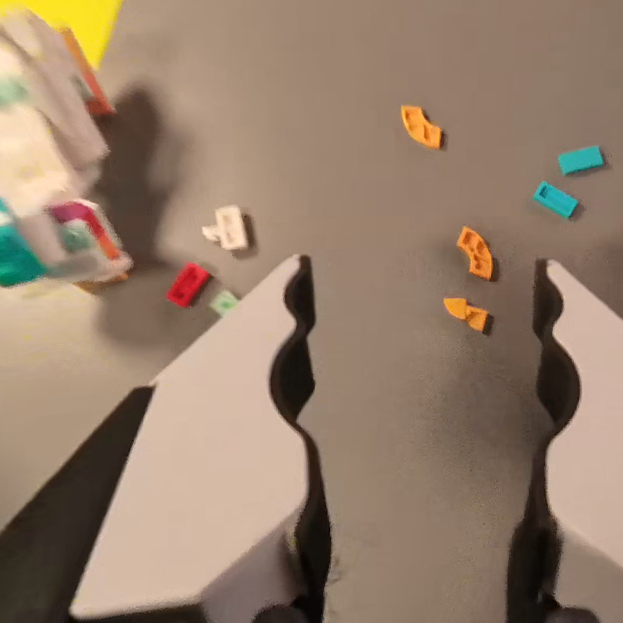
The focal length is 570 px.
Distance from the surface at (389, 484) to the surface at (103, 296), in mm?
approximately 128 mm
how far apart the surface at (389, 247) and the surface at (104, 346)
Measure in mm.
approximately 111 mm
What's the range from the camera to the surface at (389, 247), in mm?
approximately 215 mm
